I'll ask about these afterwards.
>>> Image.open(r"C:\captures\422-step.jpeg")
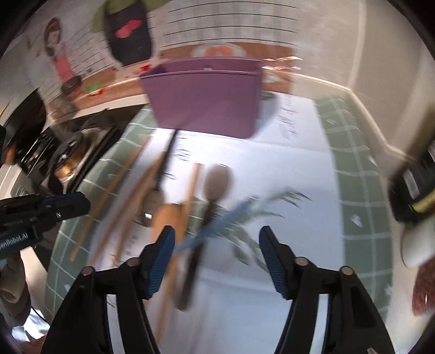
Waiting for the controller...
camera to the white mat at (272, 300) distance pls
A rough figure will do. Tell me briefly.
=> Roughly 120 millimetres from the viewpoint.
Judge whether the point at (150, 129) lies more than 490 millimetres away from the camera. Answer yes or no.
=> No
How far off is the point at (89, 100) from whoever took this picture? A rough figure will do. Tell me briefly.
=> 434 millimetres from the camera.
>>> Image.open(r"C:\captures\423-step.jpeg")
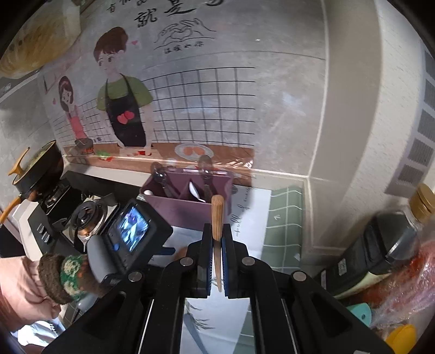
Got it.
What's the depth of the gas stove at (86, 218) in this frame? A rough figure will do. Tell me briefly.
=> 381 millimetres.
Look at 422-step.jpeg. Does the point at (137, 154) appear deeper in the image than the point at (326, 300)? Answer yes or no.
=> Yes
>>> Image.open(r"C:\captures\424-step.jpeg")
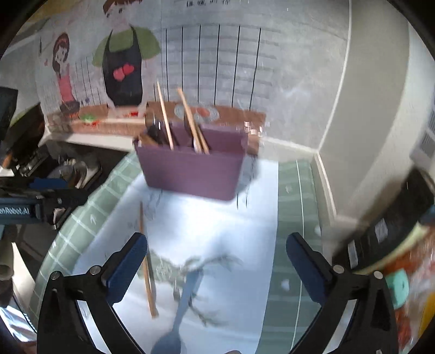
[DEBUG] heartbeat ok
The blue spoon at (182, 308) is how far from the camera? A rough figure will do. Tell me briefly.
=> Around 170 millimetres.
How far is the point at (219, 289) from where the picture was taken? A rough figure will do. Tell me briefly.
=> The depth is 194 millimetres.
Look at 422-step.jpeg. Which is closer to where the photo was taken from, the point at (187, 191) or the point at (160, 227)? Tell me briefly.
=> The point at (160, 227) is in front.
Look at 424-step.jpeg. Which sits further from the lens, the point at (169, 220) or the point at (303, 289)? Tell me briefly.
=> the point at (169, 220)
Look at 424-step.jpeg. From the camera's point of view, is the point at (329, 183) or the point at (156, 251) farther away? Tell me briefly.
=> The more distant is the point at (329, 183).
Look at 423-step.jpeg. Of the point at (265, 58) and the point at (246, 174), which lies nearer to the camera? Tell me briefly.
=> The point at (265, 58) is closer to the camera.
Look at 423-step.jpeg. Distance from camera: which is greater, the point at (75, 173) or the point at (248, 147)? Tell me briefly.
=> the point at (75, 173)
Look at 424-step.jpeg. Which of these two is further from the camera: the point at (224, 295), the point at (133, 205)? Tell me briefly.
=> My answer is the point at (133, 205).
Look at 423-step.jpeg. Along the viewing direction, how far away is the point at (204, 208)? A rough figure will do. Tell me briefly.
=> Somewhere near 302 millimetres.
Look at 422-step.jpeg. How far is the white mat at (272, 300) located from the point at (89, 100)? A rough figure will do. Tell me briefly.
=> approx 749 millimetres
